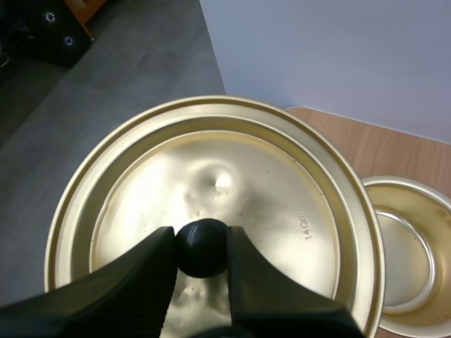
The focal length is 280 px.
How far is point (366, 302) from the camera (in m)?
0.118
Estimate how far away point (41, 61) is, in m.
1.882
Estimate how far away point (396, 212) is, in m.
0.353
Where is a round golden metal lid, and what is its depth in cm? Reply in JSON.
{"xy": [235, 161], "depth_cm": 15.1}
